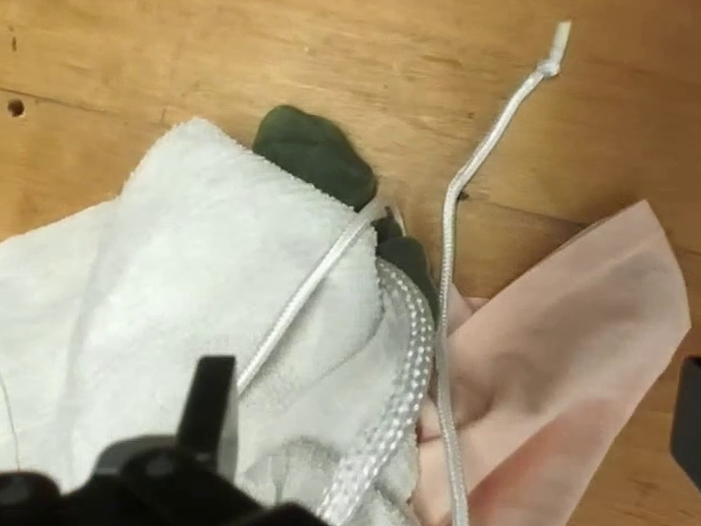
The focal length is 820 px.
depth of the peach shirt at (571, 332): 37.2 cm
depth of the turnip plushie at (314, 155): 39.6 cm
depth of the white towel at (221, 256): 34.1 cm
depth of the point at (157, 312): 35.0 cm
